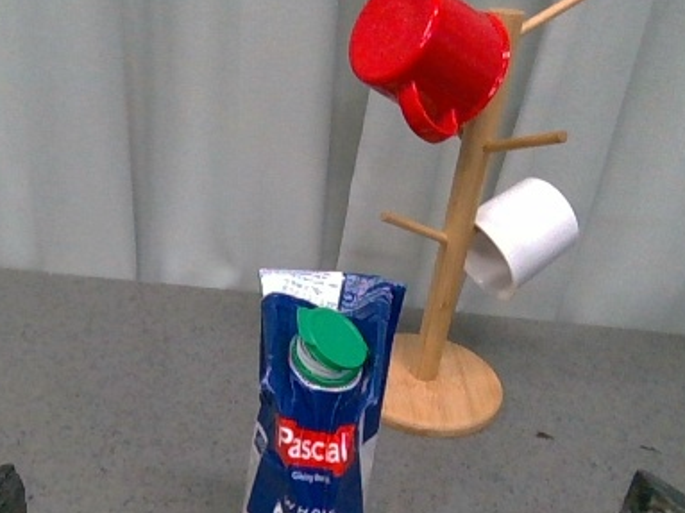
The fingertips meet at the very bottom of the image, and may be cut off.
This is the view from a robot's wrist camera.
In the gripper frame, the vertical correction needed to align with the red mug at column 430, row 54 is 18 mm up.
From the end effector fingertips to the milk at column 306, row 479 it is 195 mm.
Laterally, the red mug at column 430, row 54 lies away from the gripper tips by 89 mm right.
Projected onto the approach axis, the distance from the fingertips to the red mug at column 430, row 54 comes to 349 mm.
